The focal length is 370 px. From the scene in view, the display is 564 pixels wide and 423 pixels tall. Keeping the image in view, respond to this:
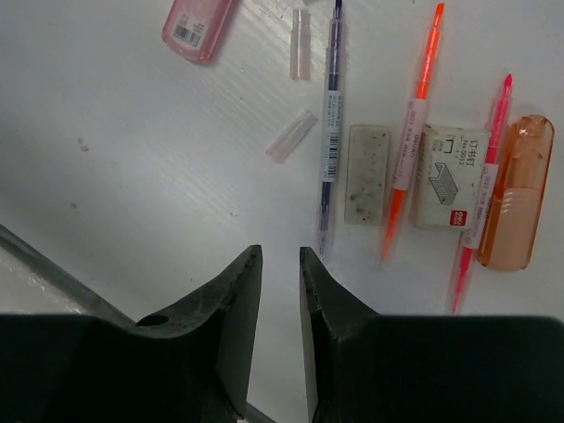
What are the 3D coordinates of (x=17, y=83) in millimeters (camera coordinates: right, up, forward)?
(-153, 74, 213)

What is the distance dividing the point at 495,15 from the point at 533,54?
2.8cm

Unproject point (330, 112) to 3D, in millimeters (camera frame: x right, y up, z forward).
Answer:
(26, 53, 196)

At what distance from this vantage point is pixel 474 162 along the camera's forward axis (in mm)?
181

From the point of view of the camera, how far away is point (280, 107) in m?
0.199

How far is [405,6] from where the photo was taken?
6.97 inches

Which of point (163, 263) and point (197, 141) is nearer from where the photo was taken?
point (197, 141)

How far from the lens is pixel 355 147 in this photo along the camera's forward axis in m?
0.196

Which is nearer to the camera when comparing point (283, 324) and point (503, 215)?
point (503, 215)

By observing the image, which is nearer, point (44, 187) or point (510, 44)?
point (510, 44)

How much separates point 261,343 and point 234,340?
15.9 centimetres

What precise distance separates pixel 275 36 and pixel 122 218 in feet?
0.467

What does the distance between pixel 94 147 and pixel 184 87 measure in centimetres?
6.8

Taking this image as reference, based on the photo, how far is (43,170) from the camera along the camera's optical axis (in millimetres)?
227

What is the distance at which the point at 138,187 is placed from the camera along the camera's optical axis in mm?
223

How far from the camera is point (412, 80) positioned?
186mm

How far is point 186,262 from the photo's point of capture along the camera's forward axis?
23.4 cm

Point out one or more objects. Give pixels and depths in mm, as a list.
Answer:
- grey pen (330,119): 197 mm
- orange pen (413,137): 190 mm
- speckled grey block (367,174): 197 mm
- pink-red pen (480,193): 185 mm
